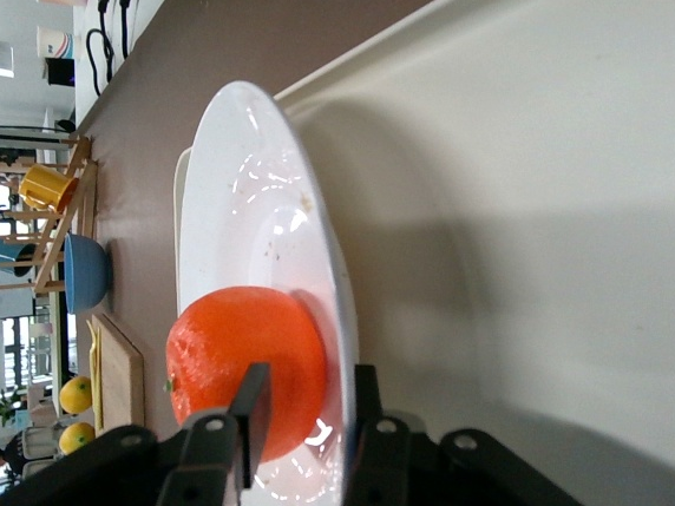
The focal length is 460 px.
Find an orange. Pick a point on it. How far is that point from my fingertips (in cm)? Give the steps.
Where the fingertips would meet: pixel (312, 392), depth ≈ 16.4 cm
Orange: pixel (236, 327), depth ≈ 18.0 cm
Ahead = object depth − fingertip depth = 18.0 − 16.4 = 1.6 cm
Right of the fingertips ≈ -3.1 cm
Down from the fingertips ≈ -2.0 cm
Distance = √(ahead² + right² + down²) = √(1.6² + (-3.1)² + (-2.0)²) = 4.0 cm
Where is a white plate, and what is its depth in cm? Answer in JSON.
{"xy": [254, 223], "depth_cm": 26.3}
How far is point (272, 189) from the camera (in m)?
0.246
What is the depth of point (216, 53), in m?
0.339
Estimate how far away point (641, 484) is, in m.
0.110
